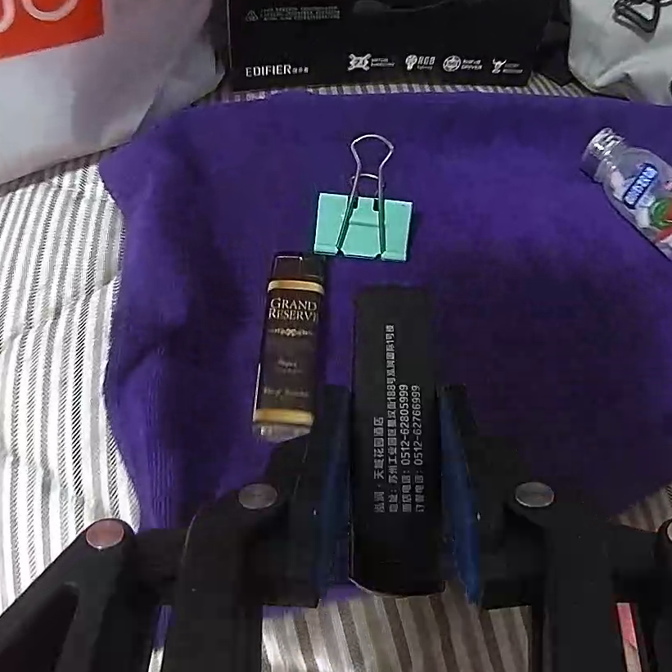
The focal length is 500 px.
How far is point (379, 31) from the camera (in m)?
0.285
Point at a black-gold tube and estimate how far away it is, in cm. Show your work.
Location: (293, 310)
Edge pixels: (262, 344), (318, 350)
Size in pixels = sqrt((318 - 262)**2 + (350 - 344)**2) = 56 px
Real size ~ 2.2 cm
Depth = focal length * real size / size in pixels = 500 * 2.2 / 56 = 19.6 cm
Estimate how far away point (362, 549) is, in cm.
10.0
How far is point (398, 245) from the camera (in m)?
0.224
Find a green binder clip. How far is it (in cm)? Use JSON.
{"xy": [370, 229], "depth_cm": 22.1}
